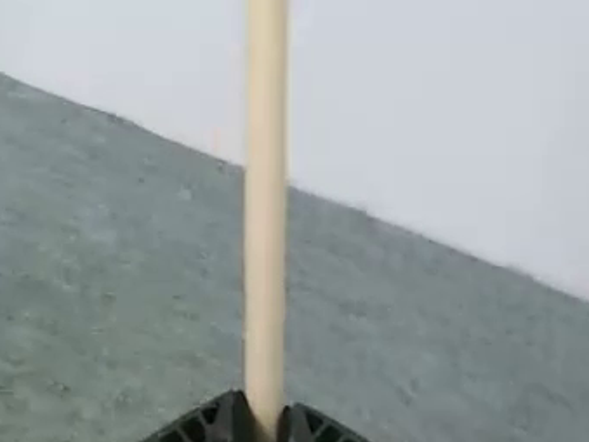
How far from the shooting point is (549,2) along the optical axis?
0.45 metres

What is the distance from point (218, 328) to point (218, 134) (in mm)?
205

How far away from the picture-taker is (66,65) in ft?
2.06

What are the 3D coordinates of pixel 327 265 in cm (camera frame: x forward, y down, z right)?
(50.3, 2.8, 2.1)

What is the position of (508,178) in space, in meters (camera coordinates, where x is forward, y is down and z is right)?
(0.525, -0.028, 0.142)

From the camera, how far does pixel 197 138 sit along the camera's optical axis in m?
0.62

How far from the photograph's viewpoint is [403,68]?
0.51 metres

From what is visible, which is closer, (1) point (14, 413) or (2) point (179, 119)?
(1) point (14, 413)

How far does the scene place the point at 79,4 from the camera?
589 mm

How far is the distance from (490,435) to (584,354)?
0.306 ft

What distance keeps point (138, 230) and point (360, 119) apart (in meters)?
0.17

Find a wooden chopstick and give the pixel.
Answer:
(266, 147)

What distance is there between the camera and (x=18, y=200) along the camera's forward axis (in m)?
0.50

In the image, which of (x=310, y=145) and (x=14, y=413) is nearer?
(x=14, y=413)

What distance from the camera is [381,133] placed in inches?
21.40

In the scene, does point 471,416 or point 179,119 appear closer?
point 471,416

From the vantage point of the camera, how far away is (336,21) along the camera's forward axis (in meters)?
0.51

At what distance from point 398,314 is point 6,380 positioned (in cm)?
22.6
